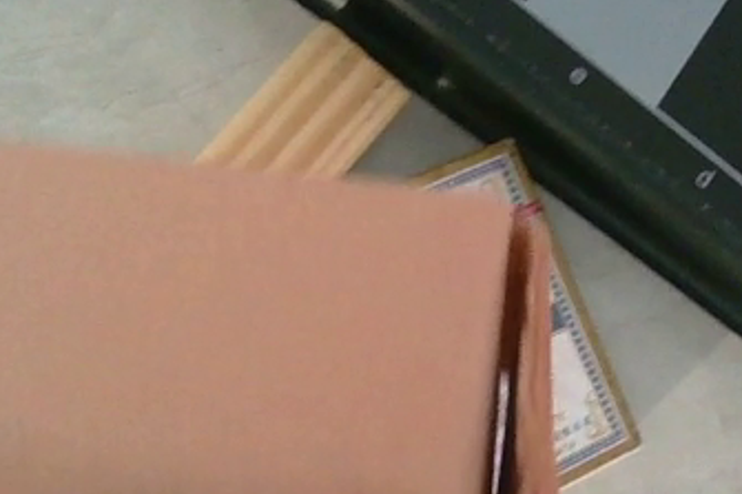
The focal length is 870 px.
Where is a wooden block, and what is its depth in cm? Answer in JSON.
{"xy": [304, 114], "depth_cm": 21.4}
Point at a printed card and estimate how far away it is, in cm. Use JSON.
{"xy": [576, 379], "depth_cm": 22.7}
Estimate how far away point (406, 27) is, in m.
0.205
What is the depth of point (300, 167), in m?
0.214
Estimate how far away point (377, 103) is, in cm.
21.9
